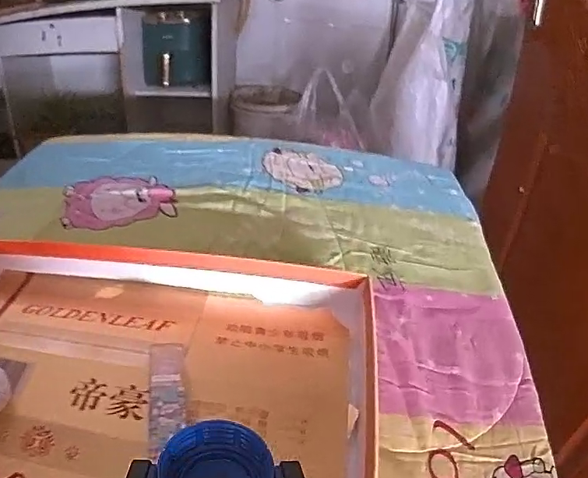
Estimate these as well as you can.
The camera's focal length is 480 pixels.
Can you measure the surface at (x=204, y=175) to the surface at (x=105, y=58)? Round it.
158 centimetres
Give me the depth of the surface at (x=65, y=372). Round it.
26 centimetres
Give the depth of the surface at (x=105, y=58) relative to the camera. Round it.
178 centimetres
